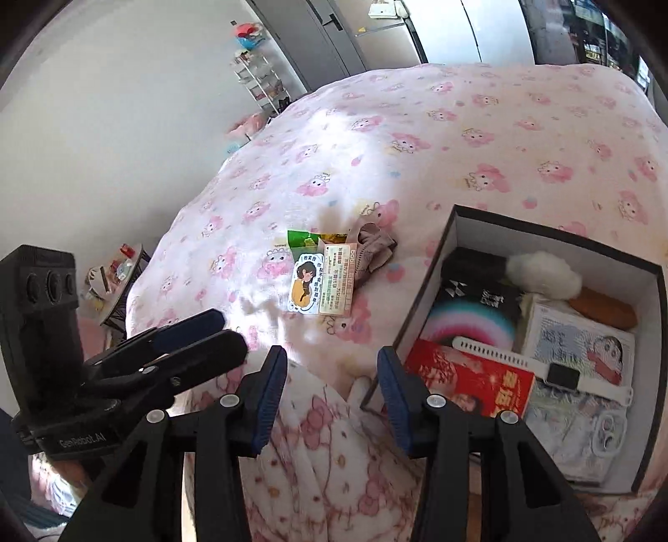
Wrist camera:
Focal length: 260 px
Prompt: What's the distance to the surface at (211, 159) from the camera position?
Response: Maybe 186 cm.

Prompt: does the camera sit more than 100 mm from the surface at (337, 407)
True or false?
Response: true

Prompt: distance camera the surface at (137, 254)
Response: It's roughly 124 cm from the lens.

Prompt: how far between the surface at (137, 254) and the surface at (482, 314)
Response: Just about 169 cm.

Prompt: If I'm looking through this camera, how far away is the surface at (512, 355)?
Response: Maybe 20 cm.

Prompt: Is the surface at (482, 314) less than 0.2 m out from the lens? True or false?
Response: false

